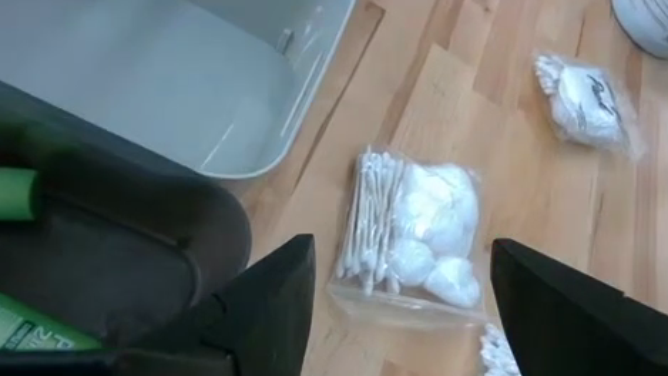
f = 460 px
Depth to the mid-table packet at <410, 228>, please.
26.9 cm
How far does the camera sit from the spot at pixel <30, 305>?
20.9 cm
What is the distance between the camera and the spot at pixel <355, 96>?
31.2 cm
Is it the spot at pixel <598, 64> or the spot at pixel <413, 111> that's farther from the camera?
The spot at pixel <598, 64>
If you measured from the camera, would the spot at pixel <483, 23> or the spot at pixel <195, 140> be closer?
The spot at pixel <195, 140>
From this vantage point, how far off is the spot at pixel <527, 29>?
40.6 cm
